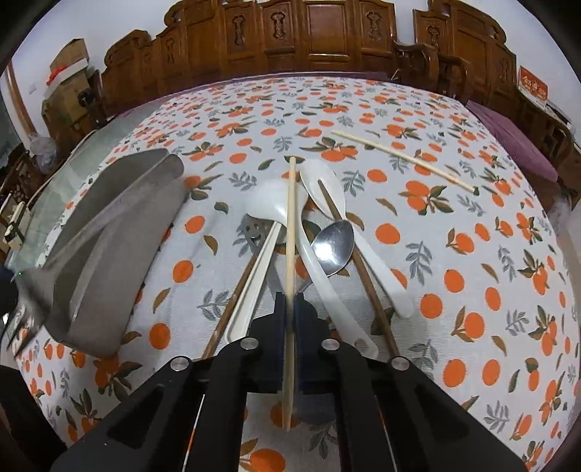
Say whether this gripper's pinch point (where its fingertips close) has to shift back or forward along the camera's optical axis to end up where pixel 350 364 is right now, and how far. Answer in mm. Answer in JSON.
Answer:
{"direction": "back", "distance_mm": 63}

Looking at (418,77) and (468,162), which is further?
(418,77)

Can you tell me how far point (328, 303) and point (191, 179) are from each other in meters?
0.206

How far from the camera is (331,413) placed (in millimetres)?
103

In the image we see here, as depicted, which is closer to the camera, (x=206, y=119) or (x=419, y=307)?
(x=419, y=307)

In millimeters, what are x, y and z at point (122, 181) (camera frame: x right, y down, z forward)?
(-219, -84, 224)

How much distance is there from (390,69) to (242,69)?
2.544ft

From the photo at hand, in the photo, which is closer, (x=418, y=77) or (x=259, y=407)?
(x=259, y=407)

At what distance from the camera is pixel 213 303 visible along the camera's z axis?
151 mm

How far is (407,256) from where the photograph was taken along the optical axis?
0.156 m

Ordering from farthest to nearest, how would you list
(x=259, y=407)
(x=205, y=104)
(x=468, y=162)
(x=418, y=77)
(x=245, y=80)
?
1. (x=245, y=80)
2. (x=418, y=77)
3. (x=205, y=104)
4. (x=468, y=162)
5. (x=259, y=407)

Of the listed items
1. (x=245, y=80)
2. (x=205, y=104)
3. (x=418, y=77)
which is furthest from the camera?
(x=245, y=80)

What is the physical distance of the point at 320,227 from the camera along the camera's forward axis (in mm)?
179

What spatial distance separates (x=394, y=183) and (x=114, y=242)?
0.254 m

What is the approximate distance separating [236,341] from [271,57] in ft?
4.180

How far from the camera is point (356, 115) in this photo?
0.294 metres

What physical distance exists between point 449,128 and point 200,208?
407mm

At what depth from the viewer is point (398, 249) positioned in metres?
0.160

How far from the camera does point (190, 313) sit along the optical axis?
148mm

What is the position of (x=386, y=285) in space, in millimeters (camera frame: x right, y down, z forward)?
(65, 27, 138)

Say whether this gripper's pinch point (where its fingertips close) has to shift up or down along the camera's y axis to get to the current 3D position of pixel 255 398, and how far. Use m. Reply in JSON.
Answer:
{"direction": "down", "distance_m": 0.057}

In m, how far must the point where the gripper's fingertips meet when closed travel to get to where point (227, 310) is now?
0.049

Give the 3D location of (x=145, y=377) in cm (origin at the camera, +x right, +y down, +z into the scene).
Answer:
(-10.8, 9.9, 12.0)

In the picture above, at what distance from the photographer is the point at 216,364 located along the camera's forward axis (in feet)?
0.215

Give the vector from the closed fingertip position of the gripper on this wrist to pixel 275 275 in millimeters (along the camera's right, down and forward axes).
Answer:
(-11, -15, 30)

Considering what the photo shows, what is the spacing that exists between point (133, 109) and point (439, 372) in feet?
6.235

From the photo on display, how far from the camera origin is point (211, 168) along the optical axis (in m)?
0.244
